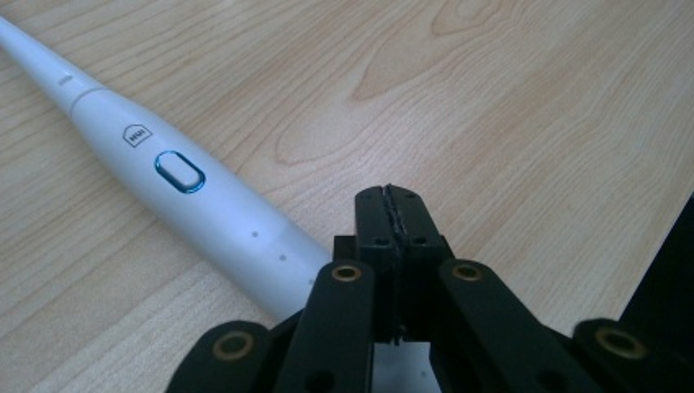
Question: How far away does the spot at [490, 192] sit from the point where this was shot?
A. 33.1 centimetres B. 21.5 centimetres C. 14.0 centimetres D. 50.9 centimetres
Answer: C. 14.0 centimetres

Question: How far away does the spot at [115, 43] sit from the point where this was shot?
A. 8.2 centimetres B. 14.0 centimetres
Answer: B. 14.0 centimetres

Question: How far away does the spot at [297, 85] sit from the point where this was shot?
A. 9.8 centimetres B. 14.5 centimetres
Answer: B. 14.5 centimetres

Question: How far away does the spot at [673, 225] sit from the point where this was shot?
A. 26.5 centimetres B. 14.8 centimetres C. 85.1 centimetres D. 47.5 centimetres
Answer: B. 14.8 centimetres

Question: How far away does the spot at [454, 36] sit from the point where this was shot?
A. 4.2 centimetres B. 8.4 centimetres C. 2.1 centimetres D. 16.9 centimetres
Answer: D. 16.9 centimetres

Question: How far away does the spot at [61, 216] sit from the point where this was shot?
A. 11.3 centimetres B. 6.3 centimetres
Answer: A. 11.3 centimetres

